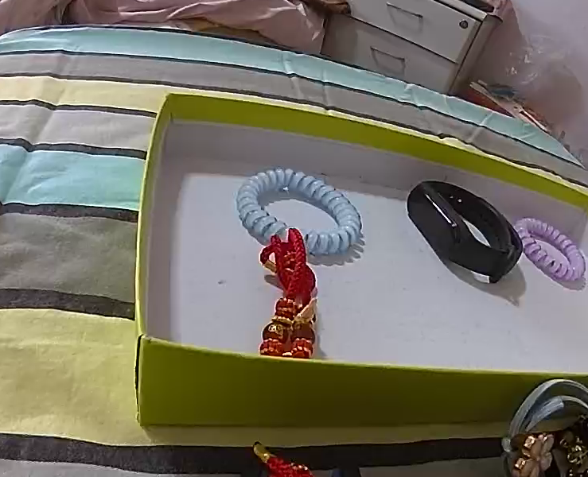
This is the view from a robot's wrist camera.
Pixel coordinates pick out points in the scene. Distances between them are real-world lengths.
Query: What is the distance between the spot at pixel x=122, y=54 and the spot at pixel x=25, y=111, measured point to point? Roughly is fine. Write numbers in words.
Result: Twelve centimetres.
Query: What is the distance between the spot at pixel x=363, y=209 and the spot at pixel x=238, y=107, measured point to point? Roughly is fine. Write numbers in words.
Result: Eight centimetres.
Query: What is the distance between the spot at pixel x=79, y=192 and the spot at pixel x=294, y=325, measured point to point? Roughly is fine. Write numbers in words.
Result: Eleven centimetres.
